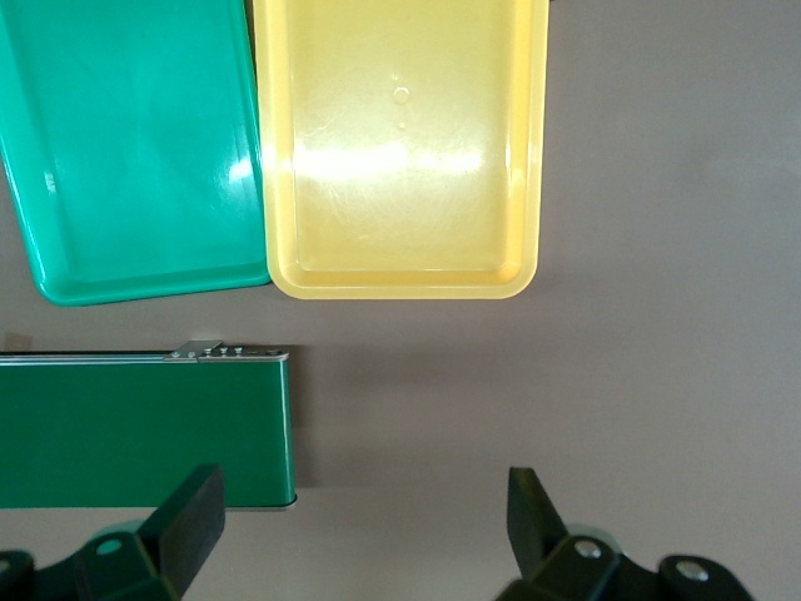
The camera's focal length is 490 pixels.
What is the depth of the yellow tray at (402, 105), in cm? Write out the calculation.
Real size ≈ 26.3 cm
Edges: (262, 148), (541, 148)
Size in pixels = 541 − 262 = 279 px
Distance from the camera = focal length × real size / size in pixels = 490 × 26.3 / 279 = 46.2 cm
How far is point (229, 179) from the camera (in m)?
0.485
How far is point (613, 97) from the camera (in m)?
0.470
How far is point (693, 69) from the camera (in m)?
0.465
